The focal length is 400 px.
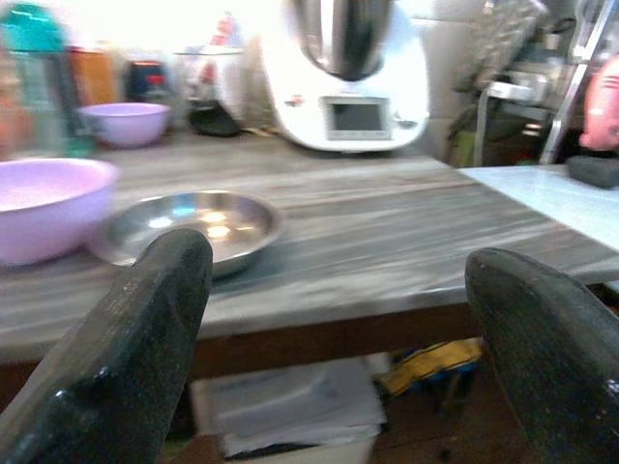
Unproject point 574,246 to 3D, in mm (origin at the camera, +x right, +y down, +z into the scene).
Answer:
(266, 17, 398)

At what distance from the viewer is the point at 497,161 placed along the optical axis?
2.866 feet

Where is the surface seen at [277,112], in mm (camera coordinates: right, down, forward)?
(-62, -201, 668)

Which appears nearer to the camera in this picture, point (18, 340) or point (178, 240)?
point (178, 240)

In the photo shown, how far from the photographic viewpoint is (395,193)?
0.52 meters

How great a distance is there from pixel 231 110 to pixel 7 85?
0.40 meters

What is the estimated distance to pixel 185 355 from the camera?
8.3 centimetres

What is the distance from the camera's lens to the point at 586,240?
413 millimetres

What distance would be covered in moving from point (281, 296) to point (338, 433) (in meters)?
0.58

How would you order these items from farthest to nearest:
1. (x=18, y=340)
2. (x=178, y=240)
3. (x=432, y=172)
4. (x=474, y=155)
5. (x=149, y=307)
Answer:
(x=474, y=155) > (x=432, y=172) > (x=18, y=340) > (x=178, y=240) > (x=149, y=307)

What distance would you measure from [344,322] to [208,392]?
1.904ft

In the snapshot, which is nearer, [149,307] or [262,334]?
[149,307]

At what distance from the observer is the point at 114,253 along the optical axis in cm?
30.9

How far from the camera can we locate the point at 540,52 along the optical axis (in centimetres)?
80.5

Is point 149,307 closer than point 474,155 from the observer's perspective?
Yes

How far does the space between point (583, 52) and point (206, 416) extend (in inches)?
36.54

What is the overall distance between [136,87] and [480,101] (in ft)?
2.27

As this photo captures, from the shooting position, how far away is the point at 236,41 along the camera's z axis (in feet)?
2.70

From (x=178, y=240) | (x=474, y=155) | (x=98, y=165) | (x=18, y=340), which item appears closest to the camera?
(x=178, y=240)

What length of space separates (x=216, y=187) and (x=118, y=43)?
49.8cm

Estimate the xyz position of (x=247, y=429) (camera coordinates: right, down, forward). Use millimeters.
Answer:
(-124, 370, 727)

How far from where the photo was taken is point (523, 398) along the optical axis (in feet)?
0.25

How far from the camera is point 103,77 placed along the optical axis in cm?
73.3
